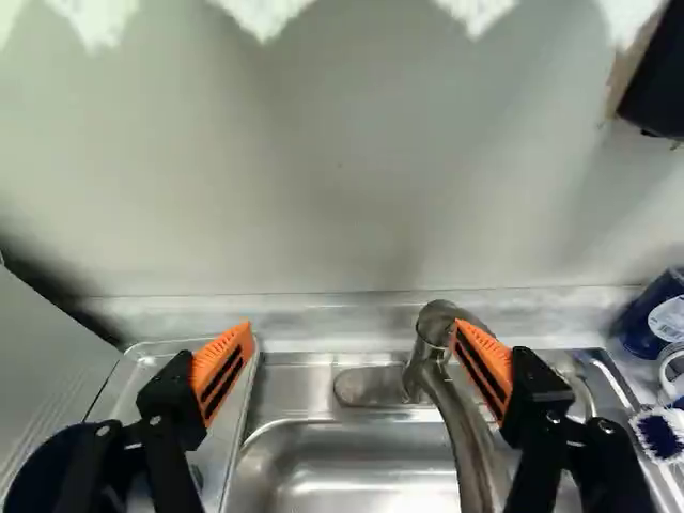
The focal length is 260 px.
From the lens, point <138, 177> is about 26.6 centimeters away.
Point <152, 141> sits 23.9 centimeters from the camera.
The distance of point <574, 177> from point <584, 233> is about 9.5 centimeters.
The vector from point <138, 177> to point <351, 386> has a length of 37.6 centimeters.
